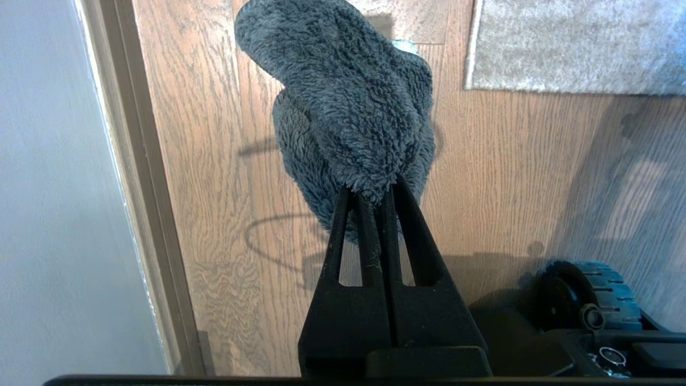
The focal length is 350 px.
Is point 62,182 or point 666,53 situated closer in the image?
point 62,182

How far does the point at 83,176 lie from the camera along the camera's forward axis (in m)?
0.360

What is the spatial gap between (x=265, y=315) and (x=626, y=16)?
64.0cm

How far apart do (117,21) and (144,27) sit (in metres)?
0.034

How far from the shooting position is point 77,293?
360 millimetres

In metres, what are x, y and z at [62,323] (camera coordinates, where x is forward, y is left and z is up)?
(0.342, 0.276, -0.121)

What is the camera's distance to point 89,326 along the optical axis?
1.243 ft

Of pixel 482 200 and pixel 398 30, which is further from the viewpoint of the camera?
pixel 482 200

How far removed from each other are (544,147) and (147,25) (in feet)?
1.726

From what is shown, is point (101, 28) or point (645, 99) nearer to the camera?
point (101, 28)

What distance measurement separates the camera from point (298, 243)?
0.535 meters

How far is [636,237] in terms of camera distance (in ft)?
1.727

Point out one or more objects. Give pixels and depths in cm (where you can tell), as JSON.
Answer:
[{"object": "black wheel", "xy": [584, 295], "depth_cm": 44.9}, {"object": "cloth", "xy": [348, 108]}]

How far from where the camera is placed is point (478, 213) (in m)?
0.514

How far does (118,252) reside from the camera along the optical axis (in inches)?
16.57

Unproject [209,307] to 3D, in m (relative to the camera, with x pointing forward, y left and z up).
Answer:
(0.585, 0.225, -0.181)

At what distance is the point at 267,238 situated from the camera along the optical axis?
1.742 feet

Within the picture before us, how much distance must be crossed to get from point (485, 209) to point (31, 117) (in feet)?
1.728
